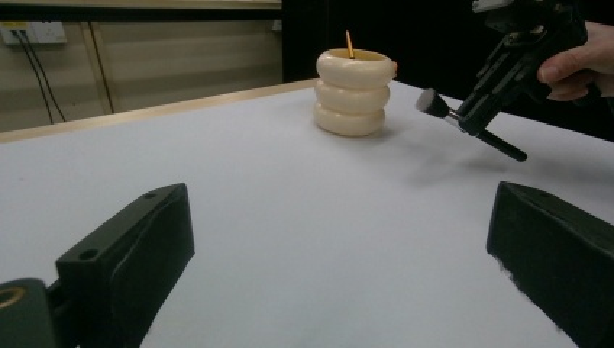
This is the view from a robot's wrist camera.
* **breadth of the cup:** 99 millimeters
